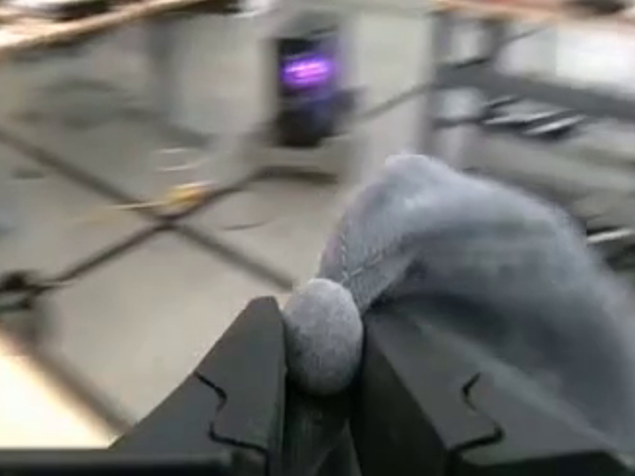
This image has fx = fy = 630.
please estimate depth for the spot at (159, 14)
(Unit: metres)

3.07 m.

How do the spot at (2, 244) and the grey hat at (318, 326) compare, which is closer to the camera?

The grey hat at (318, 326).

For the spot at (93, 260) and the spot at (384, 374), how much farther from the camera is the first, in metres?

2.49 m.

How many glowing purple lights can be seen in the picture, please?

There is one glowing purple light.

Is it the spot at (171, 28) or the spot at (134, 333) that's farther from the camera?

The spot at (171, 28).

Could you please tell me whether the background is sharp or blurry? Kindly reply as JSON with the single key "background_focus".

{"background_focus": "blurry"}

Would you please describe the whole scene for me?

A dark two-jawed gripper is holding a piece of soft grey fabric with a rounded bulge between the jaws. Behind it is a motion-blurred room with a pale floor crossed by dark lines, a dark device with a coloured glow, and shelving on the right.

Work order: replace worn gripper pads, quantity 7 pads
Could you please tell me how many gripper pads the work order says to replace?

The work order says to replace 7 pads.

